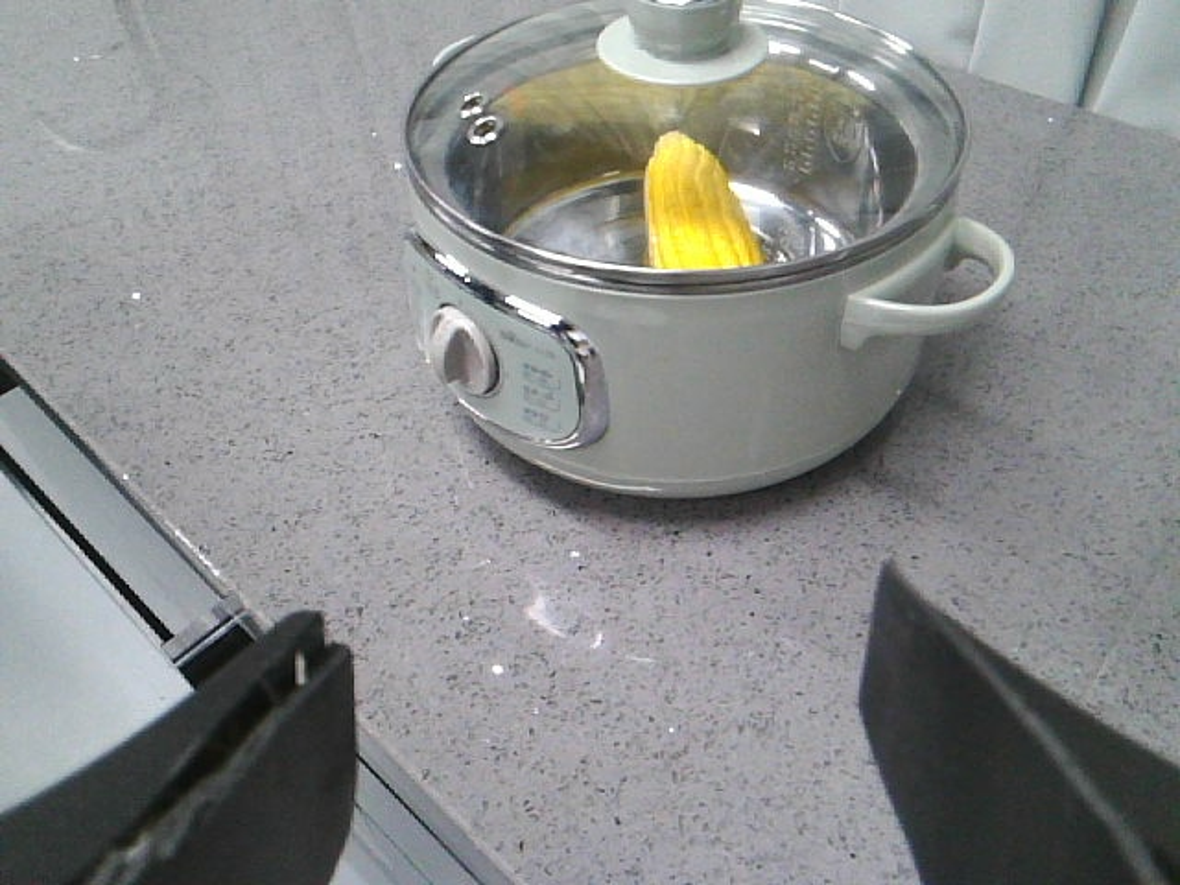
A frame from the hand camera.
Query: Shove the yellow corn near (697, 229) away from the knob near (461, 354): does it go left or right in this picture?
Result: right
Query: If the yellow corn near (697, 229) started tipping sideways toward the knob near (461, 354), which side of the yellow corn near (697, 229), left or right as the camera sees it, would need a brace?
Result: left
